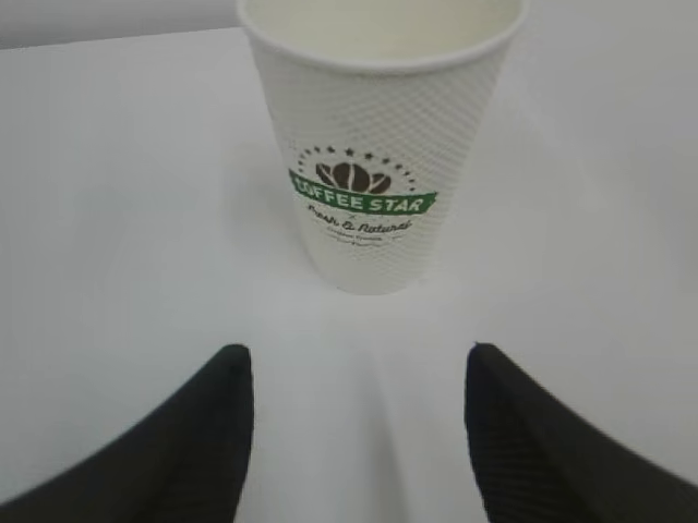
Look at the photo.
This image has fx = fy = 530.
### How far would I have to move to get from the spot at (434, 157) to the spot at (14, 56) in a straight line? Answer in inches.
~14 inches

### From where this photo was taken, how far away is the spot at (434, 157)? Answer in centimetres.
~18 centimetres

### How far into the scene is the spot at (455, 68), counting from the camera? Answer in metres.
~0.15 metres

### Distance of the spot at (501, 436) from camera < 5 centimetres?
No

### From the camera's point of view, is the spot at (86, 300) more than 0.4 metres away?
No

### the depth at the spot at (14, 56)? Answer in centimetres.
~40 centimetres

